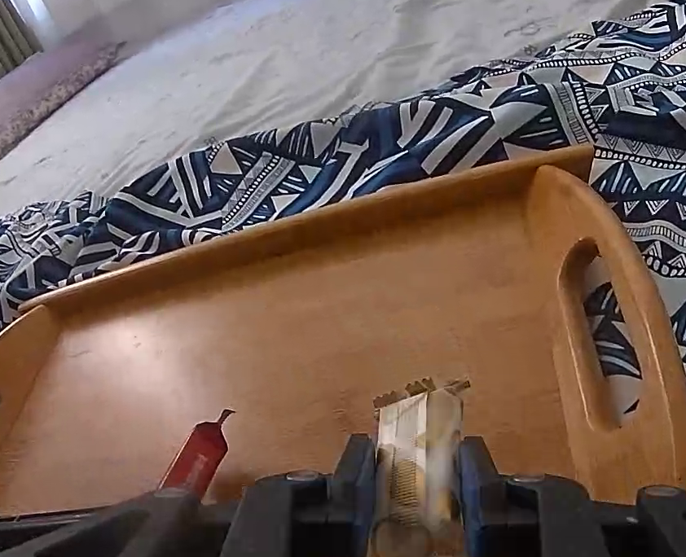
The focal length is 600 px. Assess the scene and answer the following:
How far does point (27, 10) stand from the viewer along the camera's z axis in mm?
1531

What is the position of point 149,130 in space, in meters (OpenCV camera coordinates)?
(-0.240, -0.181, 0.708)

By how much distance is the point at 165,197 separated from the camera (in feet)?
1.457

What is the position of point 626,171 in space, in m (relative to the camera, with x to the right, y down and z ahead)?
(0.141, -0.055, 0.279)

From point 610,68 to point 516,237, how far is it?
19.7 cm

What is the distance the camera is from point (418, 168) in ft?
1.115

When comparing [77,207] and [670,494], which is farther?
[77,207]

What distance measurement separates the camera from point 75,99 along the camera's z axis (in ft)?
4.263

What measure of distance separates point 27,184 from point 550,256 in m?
0.809

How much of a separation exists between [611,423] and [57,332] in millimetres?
332

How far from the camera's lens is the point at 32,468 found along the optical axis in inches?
10.66

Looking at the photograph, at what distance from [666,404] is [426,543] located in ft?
0.251

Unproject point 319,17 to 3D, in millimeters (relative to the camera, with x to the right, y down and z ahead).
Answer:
(-42, -388, 850)

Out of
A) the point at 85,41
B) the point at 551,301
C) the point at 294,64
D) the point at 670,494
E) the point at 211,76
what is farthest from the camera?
the point at 85,41

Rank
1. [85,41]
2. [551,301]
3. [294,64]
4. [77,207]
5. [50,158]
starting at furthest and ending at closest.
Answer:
[85,41], [50,158], [294,64], [77,207], [551,301]

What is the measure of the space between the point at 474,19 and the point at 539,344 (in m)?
0.467

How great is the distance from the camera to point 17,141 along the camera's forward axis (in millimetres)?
1236

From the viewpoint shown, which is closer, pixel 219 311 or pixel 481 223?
pixel 481 223

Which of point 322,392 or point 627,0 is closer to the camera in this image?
point 322,392

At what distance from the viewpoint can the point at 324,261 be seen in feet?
1.001

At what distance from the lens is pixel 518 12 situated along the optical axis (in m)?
0.550

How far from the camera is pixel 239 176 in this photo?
0.422 meters

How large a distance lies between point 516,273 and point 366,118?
7.14 inches
